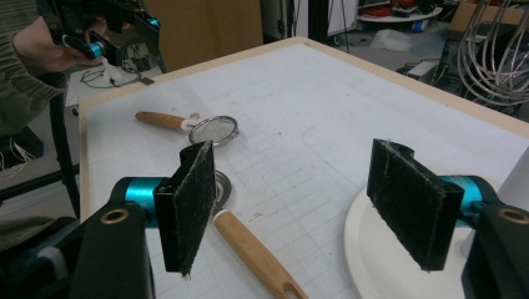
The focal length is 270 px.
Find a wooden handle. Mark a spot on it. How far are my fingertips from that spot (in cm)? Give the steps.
Where the fingertips would meet: pixel (286, 164), depth ≈ 11.2 cm
Wooden handle: pixel (265, 265), depth ≈ 22.7 cm
Ahead = object depth − fingertip depth = 22.7 − 11.2 = 11.5 cm
Right of the fingertips ≈ -0.9 cm
Down from the fingertips ≈ 9.2 cm
Straight-line distance = √(ahead² + right² + down²) = √(11.5² + (-0.9)² + 9.2²) = 14.8 cm
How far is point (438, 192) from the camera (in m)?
0.066
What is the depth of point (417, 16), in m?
2.466
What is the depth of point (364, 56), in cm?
221.3
